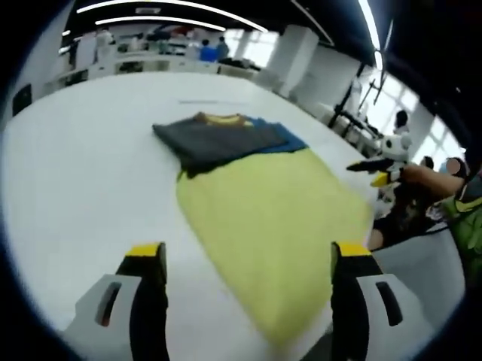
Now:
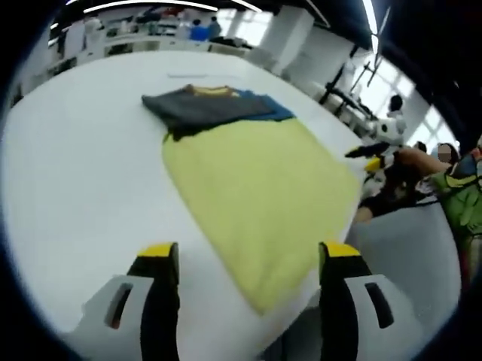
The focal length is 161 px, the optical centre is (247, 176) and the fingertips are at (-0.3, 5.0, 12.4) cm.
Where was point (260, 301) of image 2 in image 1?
[270, 327]
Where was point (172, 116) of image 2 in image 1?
[185, 151]
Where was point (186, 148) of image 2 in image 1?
[201, 187]
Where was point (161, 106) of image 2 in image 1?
[173, 137]
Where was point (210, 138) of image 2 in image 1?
[224, 174]
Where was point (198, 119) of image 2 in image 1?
[211, 153]
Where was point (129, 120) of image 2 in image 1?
[139, 151]
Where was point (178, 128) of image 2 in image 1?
[192, 166]
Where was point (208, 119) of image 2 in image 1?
[222, 153]
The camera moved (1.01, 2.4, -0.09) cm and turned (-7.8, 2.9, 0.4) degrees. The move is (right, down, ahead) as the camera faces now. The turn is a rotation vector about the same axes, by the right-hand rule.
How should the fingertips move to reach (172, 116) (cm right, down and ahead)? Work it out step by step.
Match in image 1: (185, 151)
Lens distortion: too large to triangulate
Depth ≈ 21.2 cm
Right of the camera ≈ -11.4 cm
Down from the camera ≈ -9.1 cm
Offset = (right, down, depth) − fingertips = (-11.4, -9.1, 21.2) − (-0.3, 5.0, 12.4) = (-11.1, -14.1, 8.8) cm
Would closing now pinch that exact spot? no
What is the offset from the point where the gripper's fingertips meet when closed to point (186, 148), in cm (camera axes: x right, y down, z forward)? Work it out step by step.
Match in image 1: (201, 187)
Lens distortion: too large to triangulate
Depth ≈ 19.7 cm
Right of the camera ≈ -8.0 cm
Down from the camera ≈ -3.7 cm
Offset = (right, down, depth) − fingertips = (-8.0, -3.7, 19.7) − (-0.3, 5.0, 12.4) = (-7.7, -8.7, 7.3) cm
Would closing now pinch that exact spot? no
